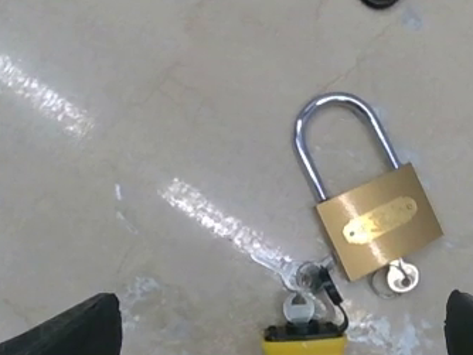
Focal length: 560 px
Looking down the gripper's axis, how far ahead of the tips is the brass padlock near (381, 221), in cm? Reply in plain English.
The forward offset of the brass padlock near (381, 221) from the gripper's fingertips along the tool axis is 13.8 cm.

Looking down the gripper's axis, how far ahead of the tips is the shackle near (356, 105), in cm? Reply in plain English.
The forward offset of the shackle near (356, 105) from the gripper's fingertips along the tool axis is 20.5 cm.

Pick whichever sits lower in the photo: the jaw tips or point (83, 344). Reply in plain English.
In the photo, point (83, 344) appears lower than the jaw tips.

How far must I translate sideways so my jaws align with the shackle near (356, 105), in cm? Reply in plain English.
Centering the tool tip on the shackle near (356, 105) calls for a sideways translation of 4.4 cm to the right.

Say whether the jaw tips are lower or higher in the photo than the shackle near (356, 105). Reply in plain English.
In the photo, the jaw tips appear lower than the shackle near (356, 105).

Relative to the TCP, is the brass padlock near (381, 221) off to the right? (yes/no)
Yes

